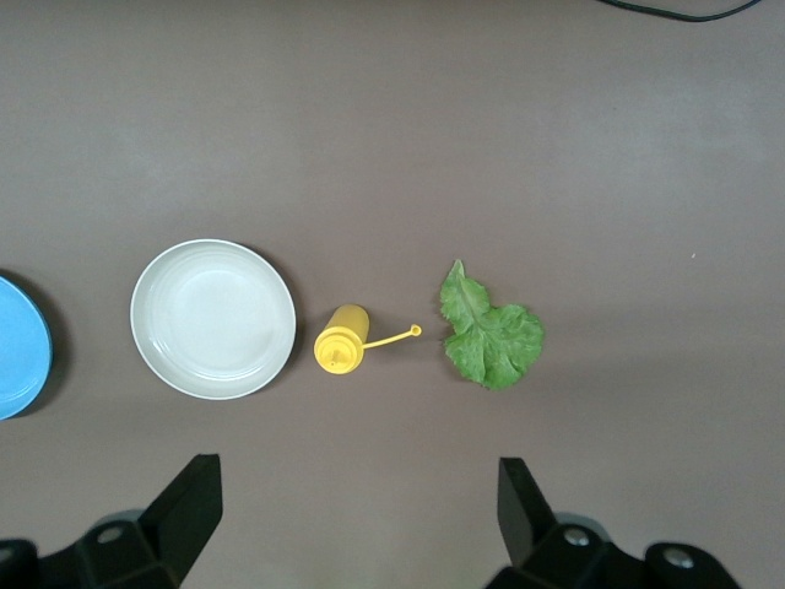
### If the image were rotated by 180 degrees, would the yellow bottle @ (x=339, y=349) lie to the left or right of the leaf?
Right.

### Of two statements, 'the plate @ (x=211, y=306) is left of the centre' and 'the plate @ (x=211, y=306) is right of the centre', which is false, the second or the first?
The second.

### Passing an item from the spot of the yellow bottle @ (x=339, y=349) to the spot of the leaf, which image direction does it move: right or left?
Right.

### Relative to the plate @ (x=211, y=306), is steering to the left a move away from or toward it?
Toward.

